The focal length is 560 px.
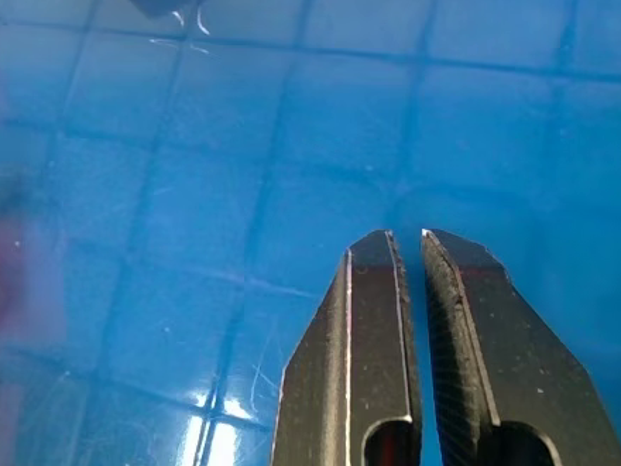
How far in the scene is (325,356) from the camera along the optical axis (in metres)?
0.068

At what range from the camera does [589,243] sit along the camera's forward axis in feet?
0.349

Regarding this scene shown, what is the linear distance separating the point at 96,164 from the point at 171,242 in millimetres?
32

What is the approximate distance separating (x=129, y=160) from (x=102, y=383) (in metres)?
0.054

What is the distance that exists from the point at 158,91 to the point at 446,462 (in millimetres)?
112

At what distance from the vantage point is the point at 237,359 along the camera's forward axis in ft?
0.405

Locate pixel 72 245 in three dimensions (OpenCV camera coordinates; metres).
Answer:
(-0.059, 0.003, 0.141)

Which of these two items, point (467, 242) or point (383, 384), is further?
point (467, 242)

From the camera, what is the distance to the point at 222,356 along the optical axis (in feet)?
0.409

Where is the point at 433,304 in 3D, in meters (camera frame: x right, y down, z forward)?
(0.020, 0.012, 0.092)

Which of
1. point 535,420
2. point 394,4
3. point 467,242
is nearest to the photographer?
point 535,420

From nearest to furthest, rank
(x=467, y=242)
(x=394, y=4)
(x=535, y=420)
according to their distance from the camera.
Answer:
(x=535, y=420), (x=467, y=242), (x=394, y=4)

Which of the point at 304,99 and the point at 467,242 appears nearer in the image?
the point at 467,242

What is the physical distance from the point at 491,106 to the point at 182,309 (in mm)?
82

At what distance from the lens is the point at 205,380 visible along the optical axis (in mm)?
125

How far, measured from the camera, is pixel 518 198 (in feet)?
0.368

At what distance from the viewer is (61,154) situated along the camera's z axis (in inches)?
5.83

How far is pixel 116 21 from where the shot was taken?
15.2cm

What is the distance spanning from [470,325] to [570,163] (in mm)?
59

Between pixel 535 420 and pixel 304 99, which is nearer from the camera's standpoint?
pixel 535 420

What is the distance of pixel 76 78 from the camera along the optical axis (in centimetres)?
15.2

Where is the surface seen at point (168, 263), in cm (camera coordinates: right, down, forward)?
(-3.3, 0.7, 13.2)
